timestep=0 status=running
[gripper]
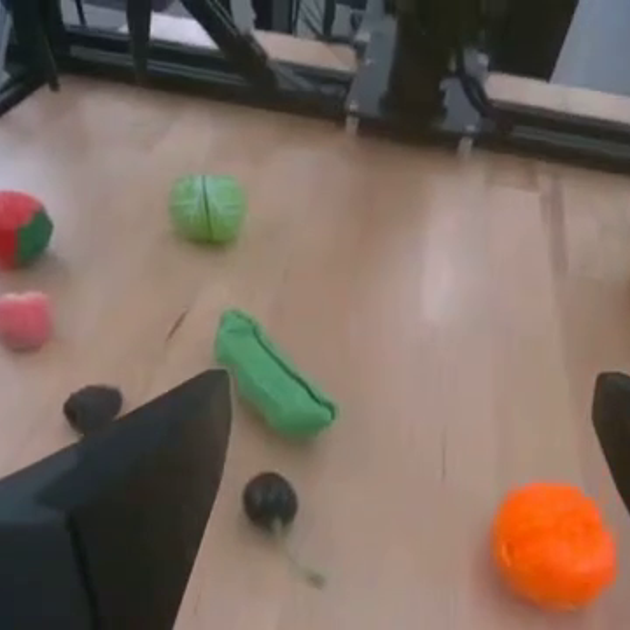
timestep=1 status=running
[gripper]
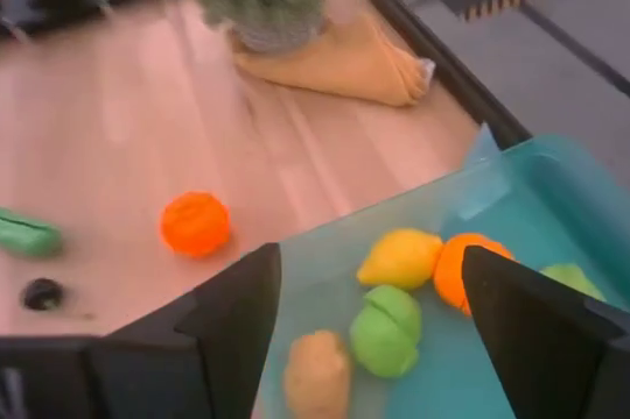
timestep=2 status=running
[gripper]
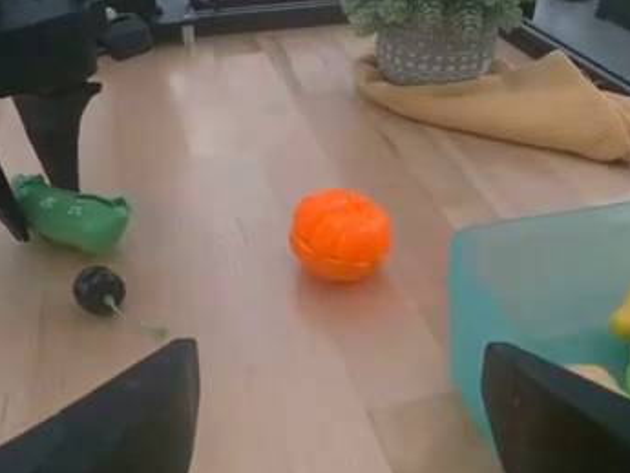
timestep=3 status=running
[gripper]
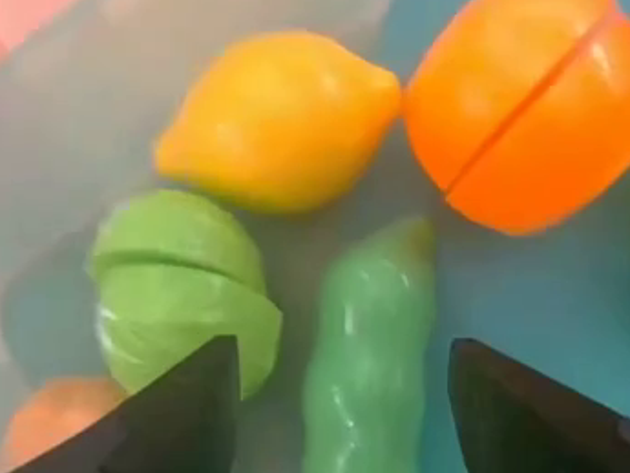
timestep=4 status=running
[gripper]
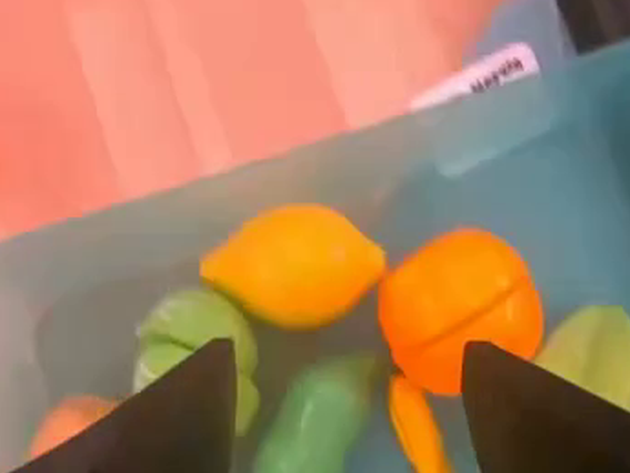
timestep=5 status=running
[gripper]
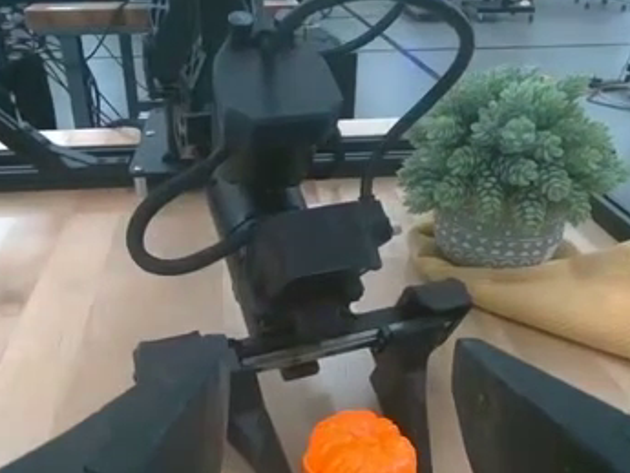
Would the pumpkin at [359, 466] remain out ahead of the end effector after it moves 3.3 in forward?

Yes.

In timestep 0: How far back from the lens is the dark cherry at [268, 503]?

9.9 in.

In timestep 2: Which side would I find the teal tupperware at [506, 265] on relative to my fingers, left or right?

Right.

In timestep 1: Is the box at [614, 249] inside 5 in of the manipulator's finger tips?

No.

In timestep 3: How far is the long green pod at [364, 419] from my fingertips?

1.1 in.

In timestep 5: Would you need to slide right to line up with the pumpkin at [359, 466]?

Yes.

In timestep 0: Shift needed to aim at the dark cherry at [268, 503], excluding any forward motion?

1.8 in to the left, 4.4 in down.

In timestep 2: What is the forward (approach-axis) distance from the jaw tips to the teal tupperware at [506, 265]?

5.7 in.

